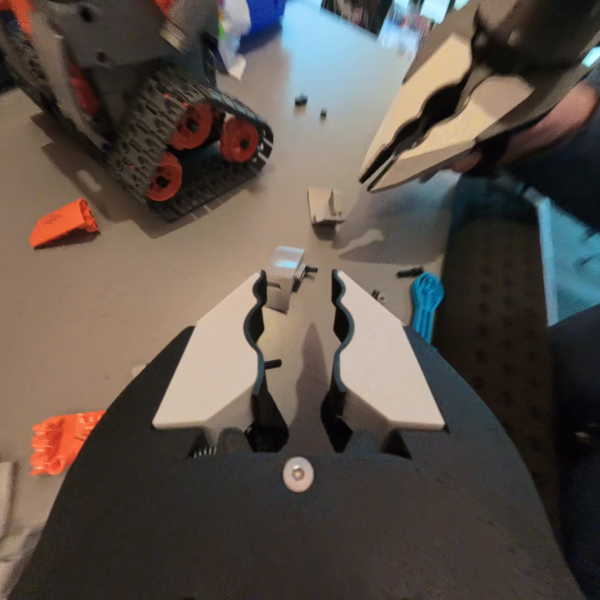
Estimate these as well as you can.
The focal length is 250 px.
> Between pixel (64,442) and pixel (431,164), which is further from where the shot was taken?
pixel (431,164)
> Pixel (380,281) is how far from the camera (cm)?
roughly 22.3 centimeters
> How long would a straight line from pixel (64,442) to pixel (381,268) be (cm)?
roughly 24.4 centimeters
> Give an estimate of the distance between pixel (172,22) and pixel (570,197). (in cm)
roughly 35.1 centimeters
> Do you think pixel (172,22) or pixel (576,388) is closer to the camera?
pixel (172,22)
